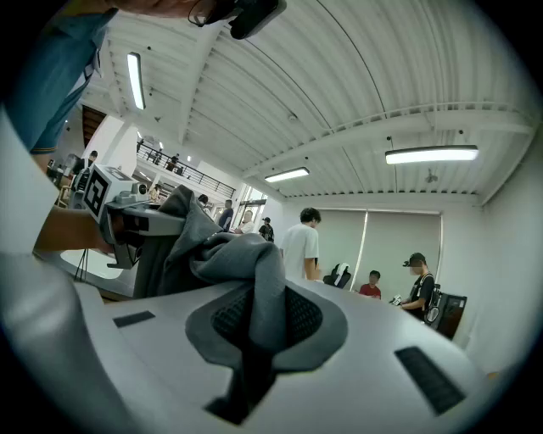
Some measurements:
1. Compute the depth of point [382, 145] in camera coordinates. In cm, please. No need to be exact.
135 centimeters
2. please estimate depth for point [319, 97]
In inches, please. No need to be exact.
44 inches
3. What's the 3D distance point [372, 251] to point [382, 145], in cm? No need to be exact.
226 centimeters
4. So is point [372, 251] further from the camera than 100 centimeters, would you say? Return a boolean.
true
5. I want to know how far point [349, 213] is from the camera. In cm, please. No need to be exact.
312 centimeters
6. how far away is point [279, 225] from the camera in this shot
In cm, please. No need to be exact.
471 centimeters
